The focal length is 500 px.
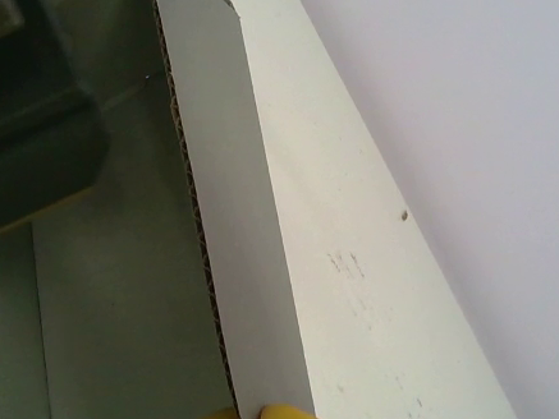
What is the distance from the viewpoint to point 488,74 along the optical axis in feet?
1.314

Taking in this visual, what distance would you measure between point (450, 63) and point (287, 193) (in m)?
0.185

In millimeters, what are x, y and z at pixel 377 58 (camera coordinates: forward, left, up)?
(433, -81, 126)

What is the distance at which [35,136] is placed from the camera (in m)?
0.081

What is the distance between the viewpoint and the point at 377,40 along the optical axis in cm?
42.4

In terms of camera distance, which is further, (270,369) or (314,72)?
(314,72)

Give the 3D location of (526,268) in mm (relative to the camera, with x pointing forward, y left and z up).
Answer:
(480, -230, -56)

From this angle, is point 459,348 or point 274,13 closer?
point 274,13

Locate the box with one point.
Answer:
(251, 230)

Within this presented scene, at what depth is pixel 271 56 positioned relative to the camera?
368mm

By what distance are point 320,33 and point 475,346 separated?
0.341m

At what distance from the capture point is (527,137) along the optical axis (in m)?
0.414

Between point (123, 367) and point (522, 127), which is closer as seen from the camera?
point (123, 367)

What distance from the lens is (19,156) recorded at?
3.23 inches

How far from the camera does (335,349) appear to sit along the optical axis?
311 millimetres

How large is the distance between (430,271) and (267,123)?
0.792ft

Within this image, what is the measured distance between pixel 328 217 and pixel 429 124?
5.96 inches

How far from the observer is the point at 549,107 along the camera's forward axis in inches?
15.49
